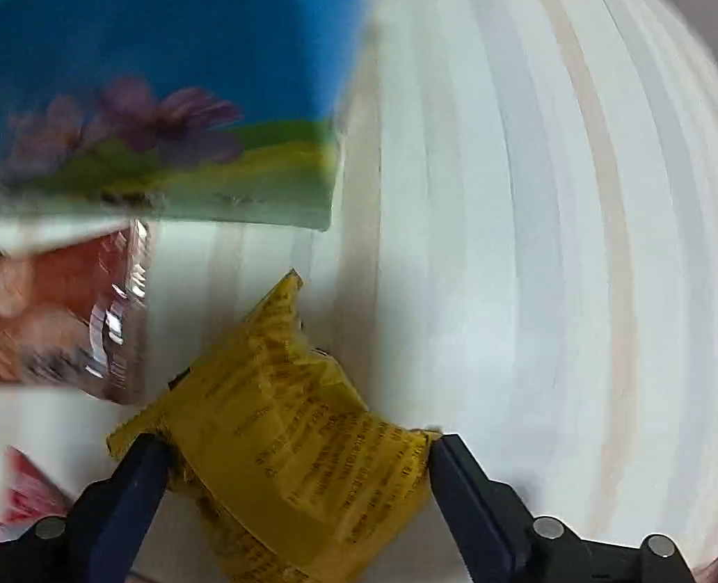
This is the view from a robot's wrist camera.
In this picture, how far from the camera is the spot at (x=104, y=394)?
about 125 millimeters
In this picture, how far from the camera is the spot at (x=173, y=184)?
about 111 millimeters
In this picture, how far from the camera is the spot at (x=108, y=524)?
about 65 millimeters
In this picture, how far from the camera is the spot at (x=554, y=453)?
about 127 millimeters
In this picture, how far from the camera is the spot at (x=47, y=444)?
about 122 millimeters
In this picture, how far from the camera is the spot at (x=605, y=321)?
about 138 millimeters
